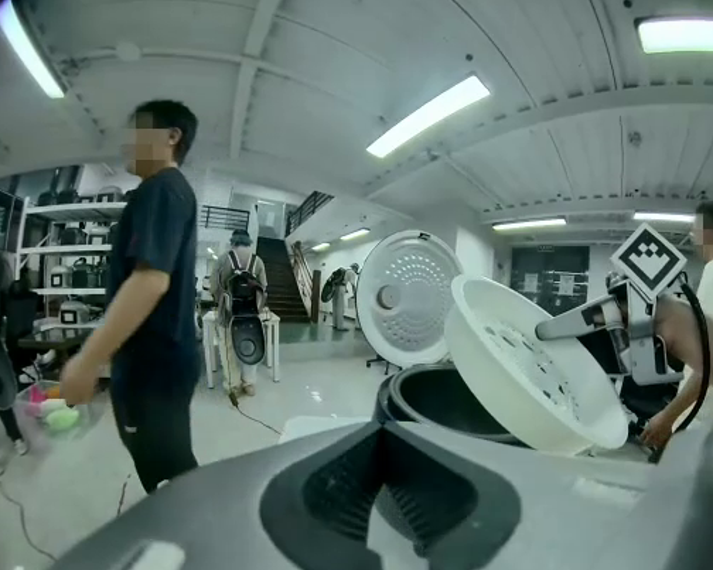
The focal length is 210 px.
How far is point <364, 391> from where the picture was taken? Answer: 86.8 inches
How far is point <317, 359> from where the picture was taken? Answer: 121.6 inches
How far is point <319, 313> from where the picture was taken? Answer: 198.2 inches
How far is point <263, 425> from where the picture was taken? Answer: 56.5 inches
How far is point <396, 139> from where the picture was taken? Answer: 66.5 inches
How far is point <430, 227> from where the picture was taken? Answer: 148.9 inches
